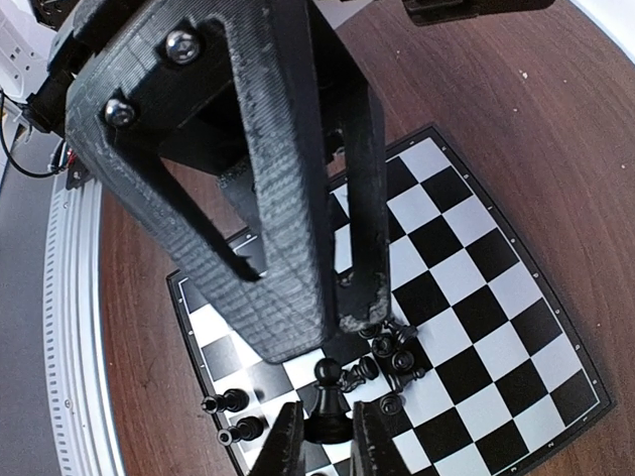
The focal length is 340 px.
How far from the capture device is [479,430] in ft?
0.627

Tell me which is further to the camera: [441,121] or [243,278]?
[441,121]

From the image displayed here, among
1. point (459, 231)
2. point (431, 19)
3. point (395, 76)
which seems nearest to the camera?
point (431, 19)

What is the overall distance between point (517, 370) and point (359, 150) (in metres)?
0.197

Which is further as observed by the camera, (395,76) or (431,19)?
(395,76)

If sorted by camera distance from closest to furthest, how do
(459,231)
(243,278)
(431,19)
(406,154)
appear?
1. (243,278)
2. (431,19)
3. (459,231)
4. (406,154)

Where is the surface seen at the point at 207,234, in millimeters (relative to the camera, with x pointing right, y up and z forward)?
(-22, 1, 65)

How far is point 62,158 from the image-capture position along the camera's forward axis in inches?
17.93

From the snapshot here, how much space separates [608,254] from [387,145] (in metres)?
0.215

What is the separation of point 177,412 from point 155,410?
1.09 inches

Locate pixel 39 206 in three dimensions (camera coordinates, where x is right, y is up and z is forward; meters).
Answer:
(-0.461, 0.052, 0.437)

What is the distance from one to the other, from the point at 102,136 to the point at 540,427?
0.280 meters

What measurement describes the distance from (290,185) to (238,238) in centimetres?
24.4

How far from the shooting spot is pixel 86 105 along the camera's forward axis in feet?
0.210

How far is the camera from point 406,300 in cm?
23.6

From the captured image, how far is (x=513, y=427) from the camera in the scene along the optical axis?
18.5 centimetres

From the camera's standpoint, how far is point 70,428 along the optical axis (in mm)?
290

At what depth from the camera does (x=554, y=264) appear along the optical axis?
0.226 m

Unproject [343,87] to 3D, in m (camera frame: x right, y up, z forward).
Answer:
(0.009, 0.051, 0.108)

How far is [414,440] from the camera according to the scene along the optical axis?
0.660 feet

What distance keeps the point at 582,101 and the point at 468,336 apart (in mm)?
271

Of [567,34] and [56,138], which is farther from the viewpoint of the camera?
[56,138]

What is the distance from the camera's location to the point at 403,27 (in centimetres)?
34.7
